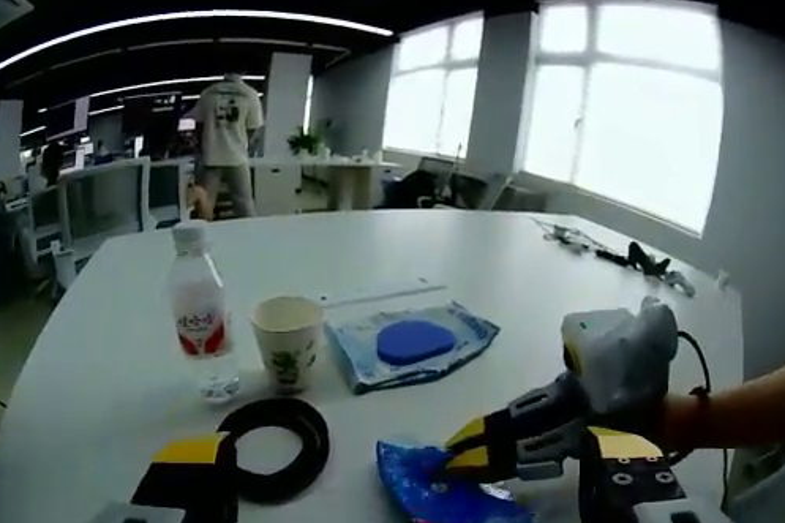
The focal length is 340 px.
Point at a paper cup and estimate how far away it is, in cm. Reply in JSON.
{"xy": [289, 316], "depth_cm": 33.4}
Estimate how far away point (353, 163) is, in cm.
320.3
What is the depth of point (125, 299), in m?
0.427
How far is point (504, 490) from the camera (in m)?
0.232
